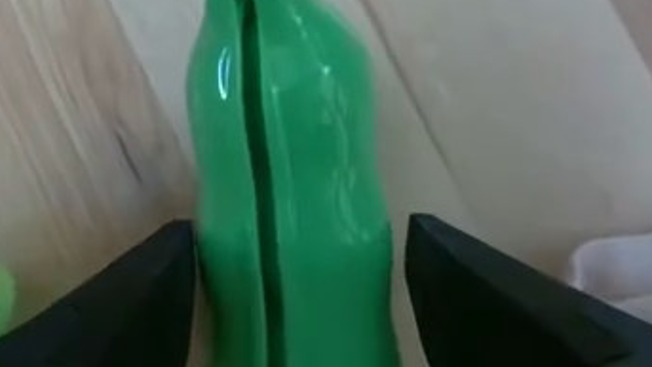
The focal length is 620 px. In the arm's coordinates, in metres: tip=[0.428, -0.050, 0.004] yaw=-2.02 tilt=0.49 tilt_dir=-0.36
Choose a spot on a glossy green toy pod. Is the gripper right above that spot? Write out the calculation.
Glossy green toy pod: pixel (280, 200)
Spot straight below the gripper: (297, 245)
Offset right in the picture: about -0.003 m
Offset up in the picture: about 0.008 m
Picture right, in the arm's axes = (cos(yaw), sin(yaw)) = (cos(-2.02), sin(-2.02)) = (-0.434, -0.901)
Picture up, in the arm's axes = (-sin(yaw), cos(yaw)) = (0.901, -0.434)
Move = offset right * picture right + offset up * picture up = -0.003 * (-0.434, -0.901) + 0.008 * (0.901, -0.434) = (0.009, -0.001) m
Target = tip + move = (0.428, -0.050) + (0.009, -0.001) = (0.437, -0.051) m
Length of the move = sqrt(0.009^2 + (-0.001)^2) = 0.009 m
Lined up (within 0.02 m)? 0.009 < 0.02, so yes
